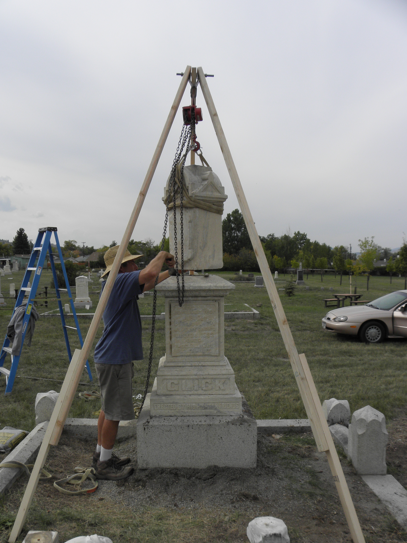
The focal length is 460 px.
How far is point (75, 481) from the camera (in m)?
3.395
